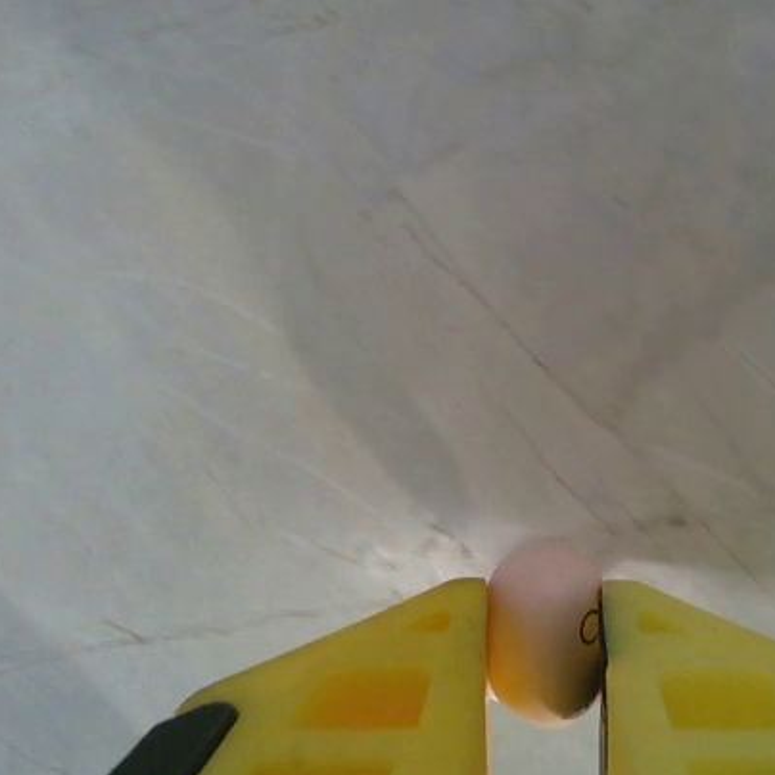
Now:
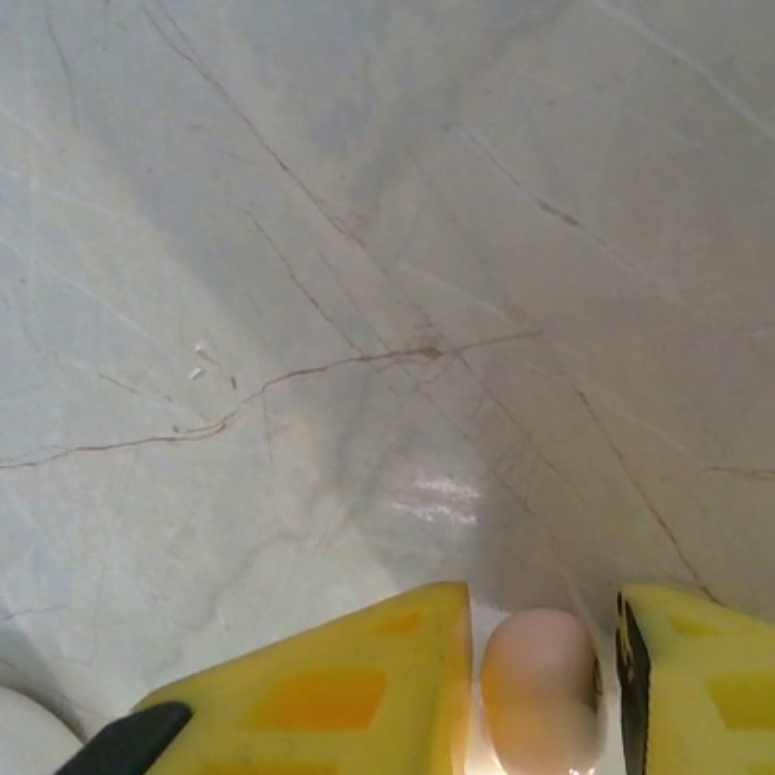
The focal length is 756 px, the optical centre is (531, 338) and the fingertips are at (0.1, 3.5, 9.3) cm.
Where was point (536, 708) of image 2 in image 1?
out of view
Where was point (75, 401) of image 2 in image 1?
[283, 571]
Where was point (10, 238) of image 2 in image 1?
[228, 421]
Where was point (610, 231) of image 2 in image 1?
out of view
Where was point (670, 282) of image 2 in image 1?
out of view
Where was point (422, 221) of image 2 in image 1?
[677, 413]
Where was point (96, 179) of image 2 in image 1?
[335, 371]
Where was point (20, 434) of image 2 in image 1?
[215, 603]
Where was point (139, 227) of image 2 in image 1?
[377, 413]
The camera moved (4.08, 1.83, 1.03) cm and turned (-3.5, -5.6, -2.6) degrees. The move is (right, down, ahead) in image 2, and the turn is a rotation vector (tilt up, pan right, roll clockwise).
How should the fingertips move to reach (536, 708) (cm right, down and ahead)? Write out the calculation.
Match in image 1: out of view, so can't triangulate
Depth ≈ 8.8 cm
Right of the camera = (x − centre x) × depth / focal length = (536 − 531) × 8.8 / 756 = 0.1 cm
Down from the camera = (y − centre y) × depth / focal length = (708 − 338) × 8.8 / 756 = 4.3 cm
From the fingertips = (right, down, depth) − fingertips = (0.1, 4.3, 8.8) − (0.1, 3.5, 9.3) = (0.0, 0.8, -0.5) cm
Would closing now pinch that exact spot? yes
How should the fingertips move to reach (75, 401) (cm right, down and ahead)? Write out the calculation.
Match in image 1: (283, 571)
Lens distortion: small
Without the rotation = (283, 571) rotated by (3.5, 5.6, 2.6) degrees = (357, 506)
Parallax in x = 357 − 75 = 282 px
Pixels from centre = 357 − 531 = -174 px
Depth = (focal length × move right − pixels from centre × move ahead) / parallax = (756 × 4.08 − (-174) × 1.03) / 282 = (3084.48 − (-179.22)) / 282 = 3263.7 / 282 = 11.6 cm
Right of the camera = (x − centre x) × depth / focal length = (75 − 531) × 11.6 / 756 = -7.0 cm
Down from the camera = (y − centre y) × depth / focal length = (401 − 338) × 11.6 / 756 = 1.0 cm
From the fingertips = (right, down, depth) − fingertips = (-7.0, 1.0, 11.6) − (0.1, 3.5, 9.3) = (-7.1, -2.5, 2.3) cm
Would closing now pinch that exact spot? no
